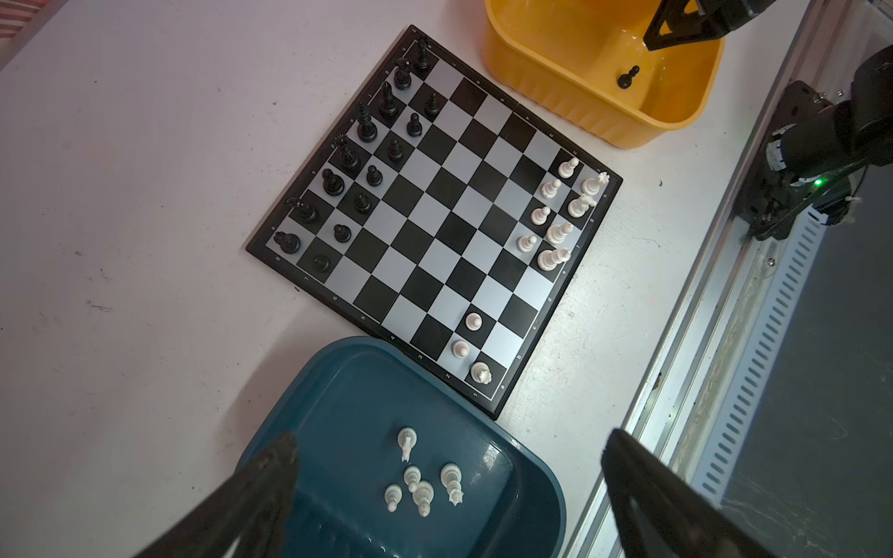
Between the tiny black plastic chessman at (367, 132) and the yellow tray at (559, 47), the object the gripper's fingertips would have to travel farther to reach is the yellow tray.
Decreasing the gripper's distance from the board at (429, 262) requires a lateral move to the left.
